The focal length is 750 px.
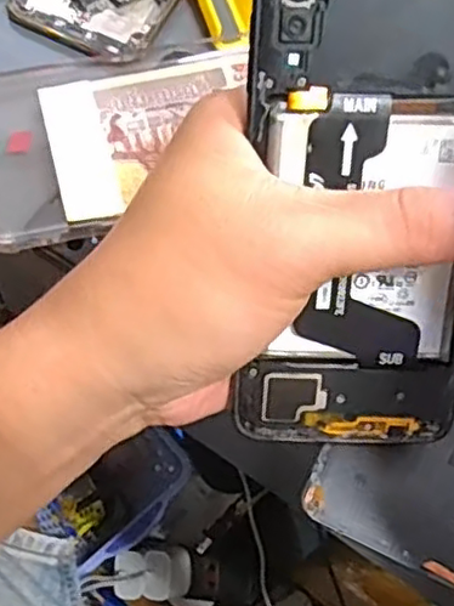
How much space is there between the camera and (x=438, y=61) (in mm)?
221

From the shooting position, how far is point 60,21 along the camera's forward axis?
1.117 ft

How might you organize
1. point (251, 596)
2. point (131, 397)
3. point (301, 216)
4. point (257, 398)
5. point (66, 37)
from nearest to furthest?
1. point (301, 216)
2. point (131, 397)
3. point (257, 398)
4. point (66, 37)
5. point (251, 596)

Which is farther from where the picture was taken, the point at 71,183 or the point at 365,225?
the point at 71,183

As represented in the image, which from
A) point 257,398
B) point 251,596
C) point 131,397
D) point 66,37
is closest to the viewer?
point 131,397

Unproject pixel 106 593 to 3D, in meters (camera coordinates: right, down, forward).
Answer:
(-0.114, 0.273, 0.692)

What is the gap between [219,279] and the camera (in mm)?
205

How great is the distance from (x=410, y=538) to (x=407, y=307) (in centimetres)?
8.0

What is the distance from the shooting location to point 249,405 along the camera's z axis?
0.255 metres

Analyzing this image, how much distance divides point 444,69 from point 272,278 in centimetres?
8.0

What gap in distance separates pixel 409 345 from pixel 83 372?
0.106m

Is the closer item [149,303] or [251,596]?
[149,303]

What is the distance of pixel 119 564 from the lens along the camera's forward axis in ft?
2.271

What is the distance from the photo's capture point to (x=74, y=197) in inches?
11.37

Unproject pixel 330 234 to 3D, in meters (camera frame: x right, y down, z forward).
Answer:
(0.028, -0.018, 0.206)

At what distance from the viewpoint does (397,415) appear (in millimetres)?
259

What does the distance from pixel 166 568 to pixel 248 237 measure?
1.811ft

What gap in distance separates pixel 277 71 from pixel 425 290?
8.3 centimetres

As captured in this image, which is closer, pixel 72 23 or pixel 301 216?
pixel 301 216

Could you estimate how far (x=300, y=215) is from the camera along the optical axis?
205 millimetres

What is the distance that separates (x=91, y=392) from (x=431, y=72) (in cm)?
13.6

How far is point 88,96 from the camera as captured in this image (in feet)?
1.010

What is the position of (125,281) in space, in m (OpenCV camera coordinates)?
(-0.030, -0.006, 0.217)
